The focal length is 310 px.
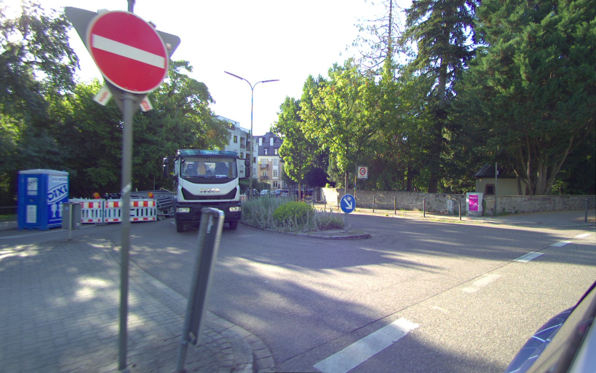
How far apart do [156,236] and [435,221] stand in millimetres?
12189

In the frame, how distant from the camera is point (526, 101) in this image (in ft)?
56.6

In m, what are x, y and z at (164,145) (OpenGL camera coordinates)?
(-8.16, 2.30, -19.46)

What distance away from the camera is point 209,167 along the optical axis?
12.1m

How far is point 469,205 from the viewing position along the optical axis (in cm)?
1721

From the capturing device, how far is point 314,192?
3899cm

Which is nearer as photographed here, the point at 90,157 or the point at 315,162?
the point at 90,157

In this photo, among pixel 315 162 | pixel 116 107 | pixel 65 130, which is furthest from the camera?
pixel 315 162

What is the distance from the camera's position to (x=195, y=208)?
1018 centimetres

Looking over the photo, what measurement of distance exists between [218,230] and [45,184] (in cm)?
704

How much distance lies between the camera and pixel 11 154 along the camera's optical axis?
13.9 m

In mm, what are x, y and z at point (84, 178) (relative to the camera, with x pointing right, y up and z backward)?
(-14643, 312, -21562)

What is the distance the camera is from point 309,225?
35.2 ft

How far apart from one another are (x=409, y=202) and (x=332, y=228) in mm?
12723

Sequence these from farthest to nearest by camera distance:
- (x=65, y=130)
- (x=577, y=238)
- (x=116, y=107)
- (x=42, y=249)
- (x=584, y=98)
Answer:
(x=116, y=107) > (x=65, y=130) > (x=584, y=98) > (x=577, y=238) > (x=42, y=249)

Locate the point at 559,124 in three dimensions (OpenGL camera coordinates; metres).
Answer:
(13.89, 2.96, -16.12)

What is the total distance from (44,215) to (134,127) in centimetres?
914

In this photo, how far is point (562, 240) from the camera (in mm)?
8820

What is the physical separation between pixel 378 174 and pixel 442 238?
49.9ft

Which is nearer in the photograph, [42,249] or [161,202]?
[42,249]

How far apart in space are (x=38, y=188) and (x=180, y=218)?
6417 millimetres

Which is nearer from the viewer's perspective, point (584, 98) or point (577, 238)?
point (577, 238)

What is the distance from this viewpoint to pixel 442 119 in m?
23.4
